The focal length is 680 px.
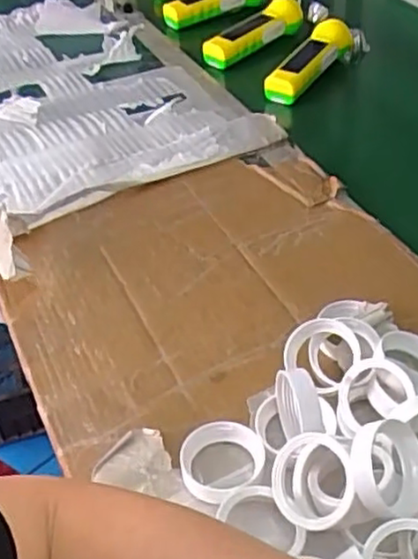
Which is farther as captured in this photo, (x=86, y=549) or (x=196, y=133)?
(x=196, y=133)

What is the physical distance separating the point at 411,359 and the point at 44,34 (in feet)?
1.799

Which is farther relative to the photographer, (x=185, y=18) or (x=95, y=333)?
(x=185, y=18)

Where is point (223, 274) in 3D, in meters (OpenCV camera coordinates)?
(0.013, -0.005, 0.575)

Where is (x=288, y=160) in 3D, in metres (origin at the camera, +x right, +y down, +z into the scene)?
(0.080, -0.119, 0.674)

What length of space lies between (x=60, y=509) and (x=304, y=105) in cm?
58.6

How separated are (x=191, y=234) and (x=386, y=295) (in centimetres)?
17.7

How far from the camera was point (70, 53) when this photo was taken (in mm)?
783

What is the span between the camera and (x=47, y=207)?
0.607 metres

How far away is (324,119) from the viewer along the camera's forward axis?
31.64 inches

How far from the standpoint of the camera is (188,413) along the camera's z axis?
48.0cm

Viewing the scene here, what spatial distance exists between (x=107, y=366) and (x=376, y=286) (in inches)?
8.75

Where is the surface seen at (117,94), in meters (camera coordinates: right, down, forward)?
(-0.098, -0.201, 0.740)

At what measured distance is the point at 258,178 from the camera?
664mm

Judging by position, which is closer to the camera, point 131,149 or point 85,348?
point 85,348

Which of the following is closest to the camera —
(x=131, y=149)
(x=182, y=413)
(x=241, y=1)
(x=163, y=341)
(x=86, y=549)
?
(x=86, y=549)

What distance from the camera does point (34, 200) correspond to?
0.629m

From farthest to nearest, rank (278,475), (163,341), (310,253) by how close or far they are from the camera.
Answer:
(310,253)
(163,341)
(278,475)

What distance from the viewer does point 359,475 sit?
37.4 cm

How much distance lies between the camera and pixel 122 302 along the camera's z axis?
0.554m

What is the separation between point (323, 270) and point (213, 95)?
0.273 metres

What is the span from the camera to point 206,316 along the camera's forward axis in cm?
54.5

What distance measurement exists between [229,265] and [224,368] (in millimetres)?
109
